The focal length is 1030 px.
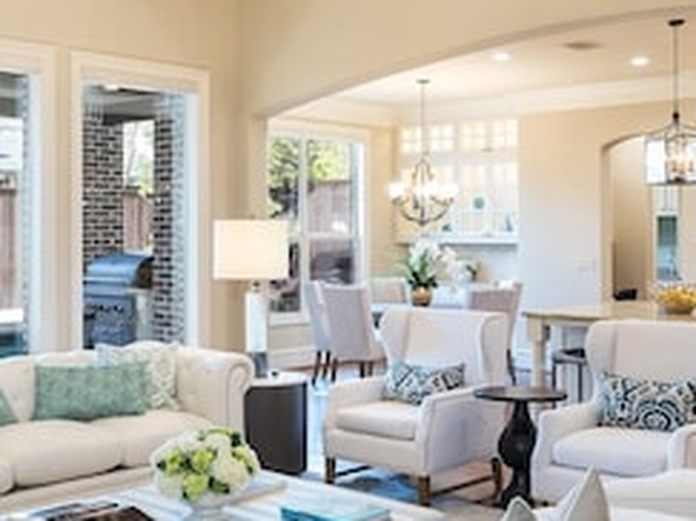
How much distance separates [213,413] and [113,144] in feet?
7.88

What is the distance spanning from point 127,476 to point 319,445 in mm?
2081

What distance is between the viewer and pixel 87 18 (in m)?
6.57

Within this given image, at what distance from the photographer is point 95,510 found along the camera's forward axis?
372cm

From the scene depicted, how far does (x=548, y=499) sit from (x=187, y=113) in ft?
12.6

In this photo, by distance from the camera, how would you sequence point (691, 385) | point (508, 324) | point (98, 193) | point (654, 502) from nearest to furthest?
1. point (654, 502)
2. point (691, 385)
3. point (508, 324)
4. point (98, 193)

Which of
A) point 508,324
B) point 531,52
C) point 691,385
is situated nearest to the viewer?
point 691,385

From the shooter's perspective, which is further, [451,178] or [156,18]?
[451,178]

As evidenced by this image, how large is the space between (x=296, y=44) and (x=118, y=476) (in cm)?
342

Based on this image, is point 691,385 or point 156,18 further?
point 156,18

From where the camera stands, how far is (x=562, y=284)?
34.9ft

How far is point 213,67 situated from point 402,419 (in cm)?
320

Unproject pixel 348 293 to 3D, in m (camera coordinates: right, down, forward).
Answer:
(0.00, 0.28, 9.15)

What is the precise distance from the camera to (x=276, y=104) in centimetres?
730

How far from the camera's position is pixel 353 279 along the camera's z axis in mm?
11764

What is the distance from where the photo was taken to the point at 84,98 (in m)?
6.65

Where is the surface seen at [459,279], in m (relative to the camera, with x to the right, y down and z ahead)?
(1.22, 0.19, 11.26)

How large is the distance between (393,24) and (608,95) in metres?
4.26

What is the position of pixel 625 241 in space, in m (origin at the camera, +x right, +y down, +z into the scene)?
(3.34, -0.24, 12.37)

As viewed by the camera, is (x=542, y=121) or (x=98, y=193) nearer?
(x=98, y=193)

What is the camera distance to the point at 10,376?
16.7 ft

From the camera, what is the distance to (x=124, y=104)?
7001mm

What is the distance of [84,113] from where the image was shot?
6.65 meters
